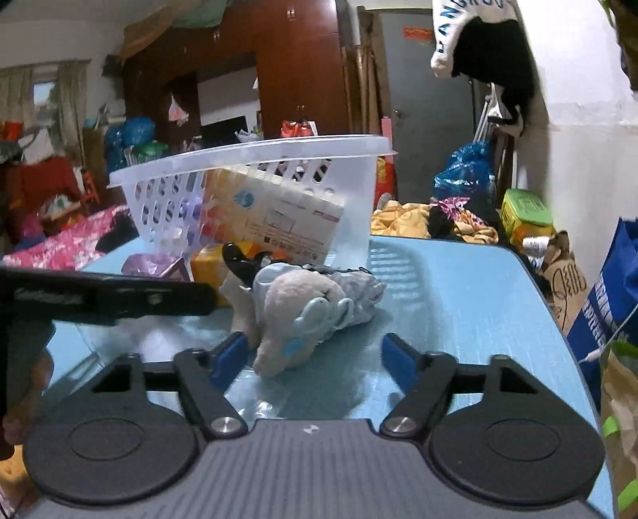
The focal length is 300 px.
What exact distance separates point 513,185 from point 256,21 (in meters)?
2.356

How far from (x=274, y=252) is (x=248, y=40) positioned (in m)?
2.657

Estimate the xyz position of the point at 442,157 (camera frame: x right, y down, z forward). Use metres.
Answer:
(1.054, -0.953, 2.254)

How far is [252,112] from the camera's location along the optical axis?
2.716 meters

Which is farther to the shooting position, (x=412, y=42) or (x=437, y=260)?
(x=412, y=42)

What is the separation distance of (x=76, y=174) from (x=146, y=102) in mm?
1089

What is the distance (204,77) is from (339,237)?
3259mm

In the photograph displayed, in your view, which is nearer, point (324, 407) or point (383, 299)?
point (324, 407)

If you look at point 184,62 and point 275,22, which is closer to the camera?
point 275,22

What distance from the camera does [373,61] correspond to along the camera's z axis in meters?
2.145

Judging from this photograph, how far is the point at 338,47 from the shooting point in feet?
6.022

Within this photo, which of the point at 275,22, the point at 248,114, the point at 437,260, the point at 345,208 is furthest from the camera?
the point at 248,114

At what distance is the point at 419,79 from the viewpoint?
2002 mm

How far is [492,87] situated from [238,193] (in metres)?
1.322

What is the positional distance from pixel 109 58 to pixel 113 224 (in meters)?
2.846

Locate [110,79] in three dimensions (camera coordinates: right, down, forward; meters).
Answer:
(-2.547, -2.328, 2.415)

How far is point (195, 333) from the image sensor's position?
0.217 meters

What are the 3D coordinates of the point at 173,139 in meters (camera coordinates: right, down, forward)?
(-1.492, -1.333, 2.611)

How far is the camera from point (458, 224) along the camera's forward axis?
0.977 meters

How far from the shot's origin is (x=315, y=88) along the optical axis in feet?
6.713

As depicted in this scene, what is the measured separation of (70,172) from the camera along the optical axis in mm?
2130

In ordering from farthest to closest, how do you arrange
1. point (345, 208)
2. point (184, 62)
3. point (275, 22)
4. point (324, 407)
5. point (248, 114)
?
point (248, 114) > point (184, 62) > point (275, 22) > point (345, 208) > point (324, 407)

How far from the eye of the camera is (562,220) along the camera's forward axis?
73.7cm
